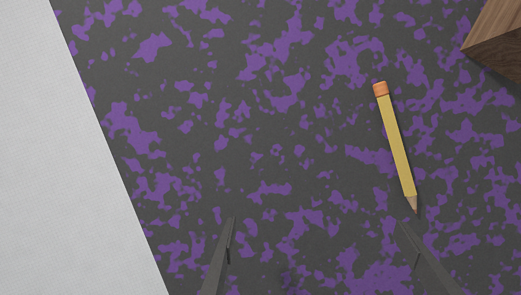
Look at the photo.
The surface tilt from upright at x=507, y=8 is 0°.
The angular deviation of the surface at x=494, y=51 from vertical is 0°.
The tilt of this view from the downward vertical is 4°.
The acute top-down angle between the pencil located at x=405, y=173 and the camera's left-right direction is 72°.
